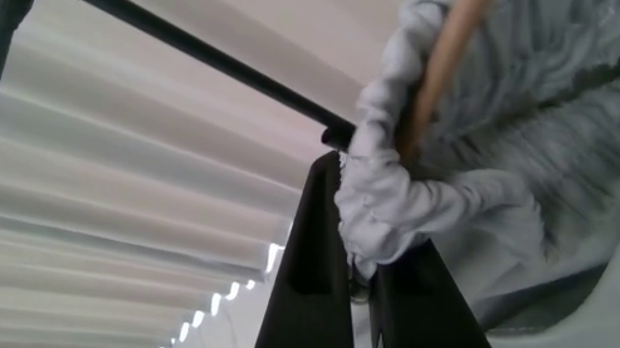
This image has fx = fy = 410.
How far back from the lens is the spot at (224,343)?
Options: 2.01 m | 1.26 m
-> 2.01 m
Does the gap between the lens and the spot at (162,256) exceed 3 m?
Options: No | Yes
-> No
Could you check which is nearer to the camera, the spot at (249,141) or the spot at (189,89)?
Options: the spot at (249,141) | the spot at (189,89)
-> the spot at (189,89)
From the spot at (81,347), how far is the spot at (162,256)?
Options: 5.34 m | 3.04 m | 0.99 m | 1.73 m
-> 0.99 m
